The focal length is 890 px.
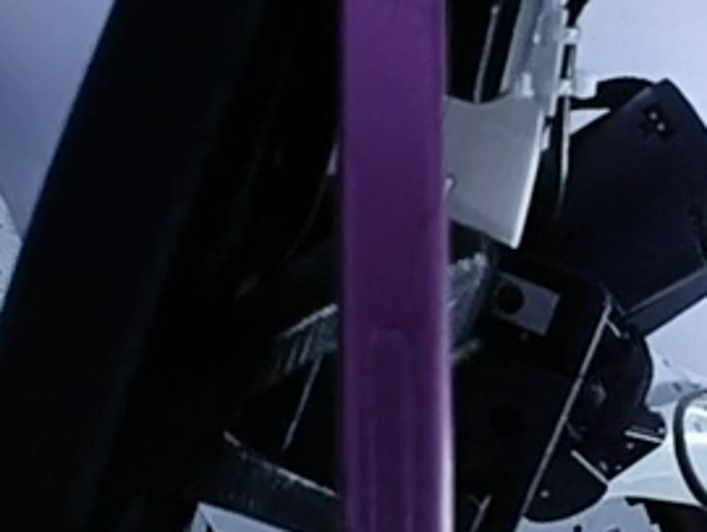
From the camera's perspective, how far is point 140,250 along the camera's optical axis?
0.215 ft

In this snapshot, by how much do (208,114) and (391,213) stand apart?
17mm

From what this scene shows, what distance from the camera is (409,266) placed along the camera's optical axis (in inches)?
2.41

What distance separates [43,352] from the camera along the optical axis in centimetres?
6.4

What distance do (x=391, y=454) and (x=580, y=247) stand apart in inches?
7.47

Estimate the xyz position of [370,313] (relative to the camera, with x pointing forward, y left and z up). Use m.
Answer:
(0.061, -0.001, -0.003)

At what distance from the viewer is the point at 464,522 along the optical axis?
0.173 m

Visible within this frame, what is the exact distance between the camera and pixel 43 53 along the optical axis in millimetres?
636

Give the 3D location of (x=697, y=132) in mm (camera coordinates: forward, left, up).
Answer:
(232, -95, 36)

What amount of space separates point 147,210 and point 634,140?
0.652ft

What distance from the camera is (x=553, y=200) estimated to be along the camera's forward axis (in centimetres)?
23.5

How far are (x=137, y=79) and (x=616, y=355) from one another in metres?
0.233

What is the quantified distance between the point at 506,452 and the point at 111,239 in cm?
13.1

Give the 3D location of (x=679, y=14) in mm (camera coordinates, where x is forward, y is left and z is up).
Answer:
(636, -251, 191)

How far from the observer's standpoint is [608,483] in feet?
1.072

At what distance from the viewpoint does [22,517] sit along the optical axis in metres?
0.064

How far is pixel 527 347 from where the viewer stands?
0.598 feet

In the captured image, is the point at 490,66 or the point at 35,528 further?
the point at 490,66

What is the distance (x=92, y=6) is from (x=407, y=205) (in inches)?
24.72
